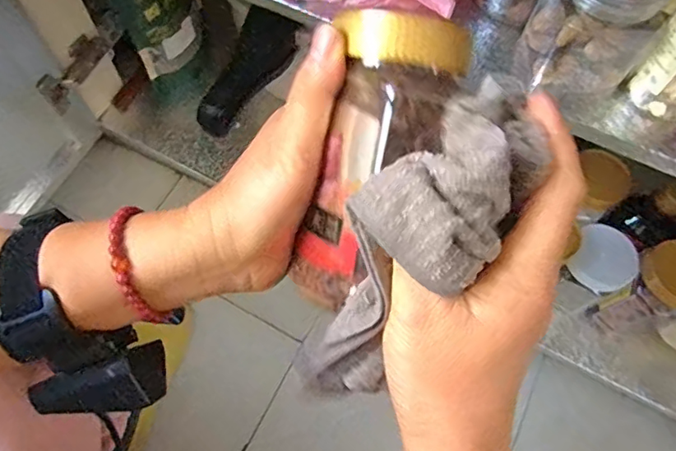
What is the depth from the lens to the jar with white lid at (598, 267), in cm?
61.4
